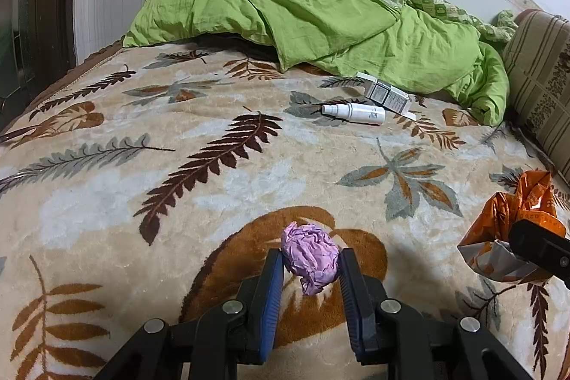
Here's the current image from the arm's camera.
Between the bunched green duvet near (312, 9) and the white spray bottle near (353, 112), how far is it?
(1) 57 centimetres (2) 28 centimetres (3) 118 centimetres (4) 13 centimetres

(2)

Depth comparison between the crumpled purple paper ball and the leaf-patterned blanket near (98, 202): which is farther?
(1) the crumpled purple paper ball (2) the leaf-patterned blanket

(2)

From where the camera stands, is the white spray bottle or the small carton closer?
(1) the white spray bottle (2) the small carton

(1)

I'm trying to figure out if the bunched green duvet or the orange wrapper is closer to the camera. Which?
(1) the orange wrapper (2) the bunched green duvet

(1)

